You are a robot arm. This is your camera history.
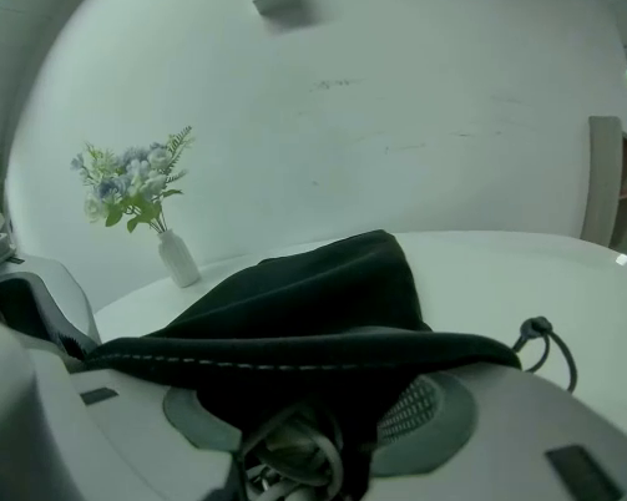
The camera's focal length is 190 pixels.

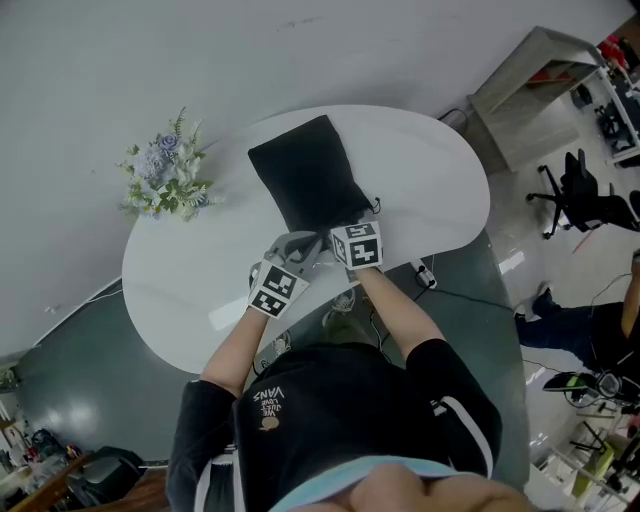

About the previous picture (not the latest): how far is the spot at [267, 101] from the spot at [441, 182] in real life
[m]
0.419
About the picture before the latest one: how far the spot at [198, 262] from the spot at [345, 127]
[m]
0.508
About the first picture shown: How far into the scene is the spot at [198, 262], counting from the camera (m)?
0.490
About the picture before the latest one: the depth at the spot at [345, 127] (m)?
0.339
